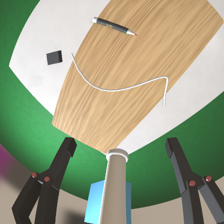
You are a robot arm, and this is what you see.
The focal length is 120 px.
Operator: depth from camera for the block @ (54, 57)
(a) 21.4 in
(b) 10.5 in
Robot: b
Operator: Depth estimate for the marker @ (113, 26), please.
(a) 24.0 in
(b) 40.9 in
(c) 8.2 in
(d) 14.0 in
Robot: c
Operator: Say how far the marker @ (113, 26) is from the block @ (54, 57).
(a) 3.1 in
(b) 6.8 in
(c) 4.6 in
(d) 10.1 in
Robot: b
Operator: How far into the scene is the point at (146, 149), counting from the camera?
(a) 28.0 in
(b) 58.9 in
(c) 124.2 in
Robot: b
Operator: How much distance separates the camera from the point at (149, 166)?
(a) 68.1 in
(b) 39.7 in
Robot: a
